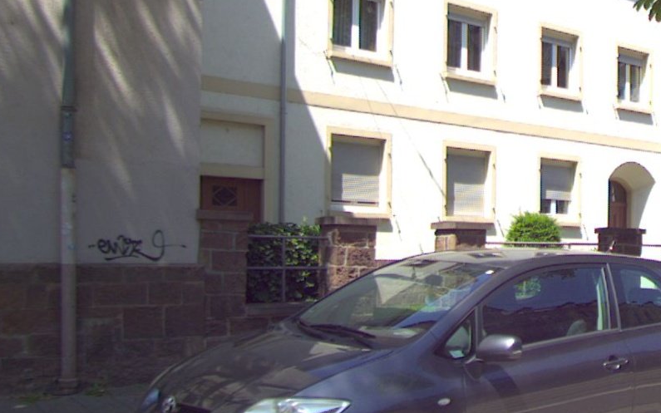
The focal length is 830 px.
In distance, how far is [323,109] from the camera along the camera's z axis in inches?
637

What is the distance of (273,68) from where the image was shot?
51.7 ft

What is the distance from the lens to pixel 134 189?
332 inches

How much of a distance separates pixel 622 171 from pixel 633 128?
115 cm

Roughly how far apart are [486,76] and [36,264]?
1232cm

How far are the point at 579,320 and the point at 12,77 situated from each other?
546cm

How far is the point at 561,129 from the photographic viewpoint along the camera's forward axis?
19119mm

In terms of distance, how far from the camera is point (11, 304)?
308 inches

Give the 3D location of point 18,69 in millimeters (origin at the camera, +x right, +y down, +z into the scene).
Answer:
(-2629, -1135, 7999)

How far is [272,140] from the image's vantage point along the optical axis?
1560 cm

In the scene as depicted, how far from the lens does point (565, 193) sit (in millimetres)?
19376

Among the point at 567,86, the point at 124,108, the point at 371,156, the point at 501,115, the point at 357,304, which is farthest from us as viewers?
the point at 567,86

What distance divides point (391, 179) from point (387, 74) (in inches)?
80.8

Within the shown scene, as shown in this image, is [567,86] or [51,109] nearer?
[51,109]

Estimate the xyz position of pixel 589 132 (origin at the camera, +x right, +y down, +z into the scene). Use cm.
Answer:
(636, -178, 1958)

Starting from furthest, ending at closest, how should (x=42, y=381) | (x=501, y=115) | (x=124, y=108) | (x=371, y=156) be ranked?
(x=501, y=115)
(x=371, y=156)
(x=124, y=108)
(x=42, y=381)

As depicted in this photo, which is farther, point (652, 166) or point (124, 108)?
point (652, 166)

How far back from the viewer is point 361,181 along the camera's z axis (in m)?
16.7

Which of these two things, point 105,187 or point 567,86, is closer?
point 105,187

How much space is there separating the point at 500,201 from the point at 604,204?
335 centimetres

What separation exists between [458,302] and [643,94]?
60.1ft

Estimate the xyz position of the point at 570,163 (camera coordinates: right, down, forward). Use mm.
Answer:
(5834, -1050, 19469)

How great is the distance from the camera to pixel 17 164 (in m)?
7.97
